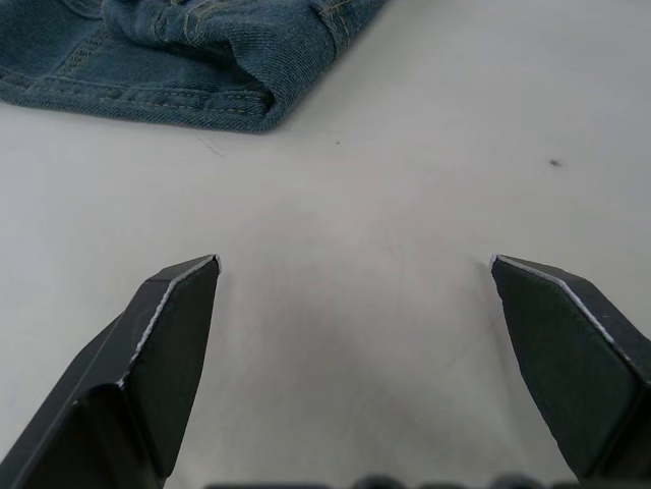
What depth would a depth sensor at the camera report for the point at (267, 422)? Estimated at 0.096 m.
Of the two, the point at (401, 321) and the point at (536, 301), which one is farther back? The farther one is the point at (401, 321).
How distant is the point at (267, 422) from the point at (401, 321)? About 0.041 m, straight-line.
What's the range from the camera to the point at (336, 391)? 0.098 m from the camera.
